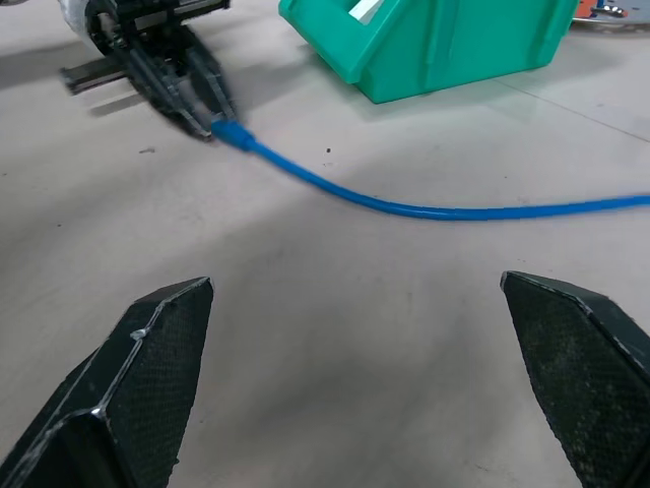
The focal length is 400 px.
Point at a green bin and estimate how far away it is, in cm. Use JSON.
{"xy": [418, 46], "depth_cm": 21.6}
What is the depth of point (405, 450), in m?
0.107
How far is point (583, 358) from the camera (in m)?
0.070
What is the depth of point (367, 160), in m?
0.198
